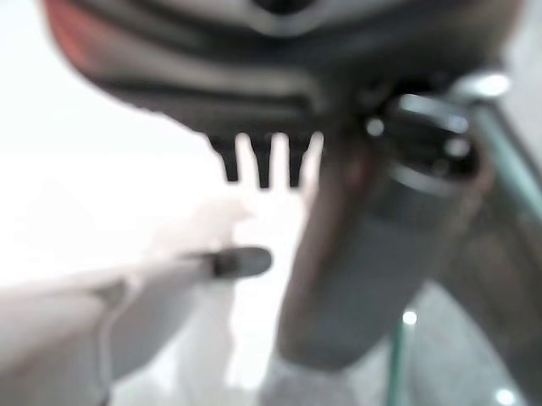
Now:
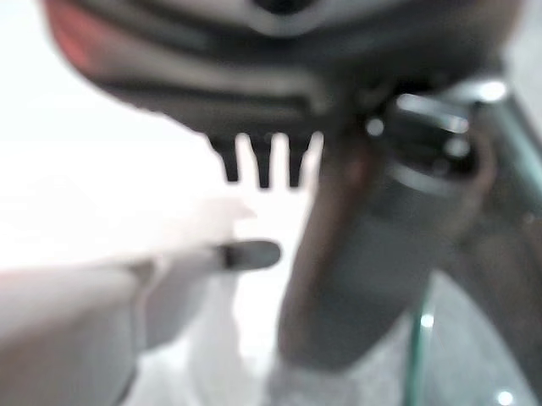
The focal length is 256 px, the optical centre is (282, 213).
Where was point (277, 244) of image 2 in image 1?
[268, 251]
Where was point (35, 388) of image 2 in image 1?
out of view
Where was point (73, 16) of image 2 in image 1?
on the gripper
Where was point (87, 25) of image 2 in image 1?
on the gripper
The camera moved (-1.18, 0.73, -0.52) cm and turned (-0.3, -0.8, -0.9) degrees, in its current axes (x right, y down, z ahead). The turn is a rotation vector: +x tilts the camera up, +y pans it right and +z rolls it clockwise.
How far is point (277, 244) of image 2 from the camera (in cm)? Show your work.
Same point in image 1: (268, 251)
Lens distortion: small
With the camera's turn undone = (268, 251) rotated by (0.3, 0.8, 0.9) degrees = (271, 249)
Disparity in x = 271 - 277 = -6 px, too small to triangulate
Depth by eye ≈ 50.6 cm
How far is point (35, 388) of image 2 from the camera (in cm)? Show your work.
Same point in image 1: out of view, so can't triangulate
Depth by eye ≈ 5.1 cm
